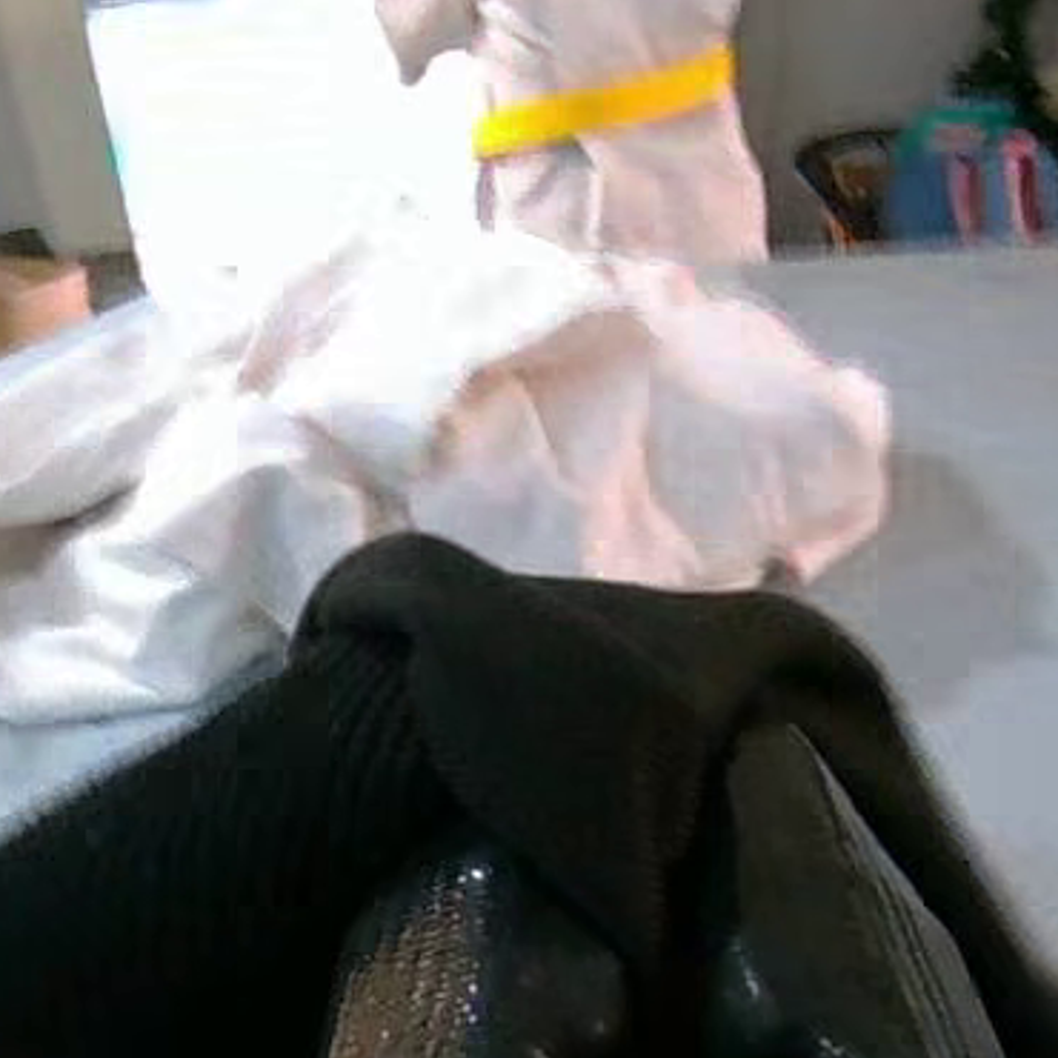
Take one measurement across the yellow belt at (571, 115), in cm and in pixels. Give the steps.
Real size ≈ 24.7 cm
Endpoints: (476, 143), (732, 70)
Size in pixels = √((732 - 476)² + (143 - 70)²) = 266 px
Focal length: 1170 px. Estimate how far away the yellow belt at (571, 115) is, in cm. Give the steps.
Distance from the camera = focal length · real size / size in pixels = 1170 · 24.7 / 266 = 108.6 cm
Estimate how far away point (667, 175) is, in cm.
111.0
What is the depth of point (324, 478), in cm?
27.3
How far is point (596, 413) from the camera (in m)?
0.276
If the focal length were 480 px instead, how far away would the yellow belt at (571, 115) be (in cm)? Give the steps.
Distance from the camera = focal length · real size / size in pixels = 480 · 24.7 / 266 = 44.6 cm
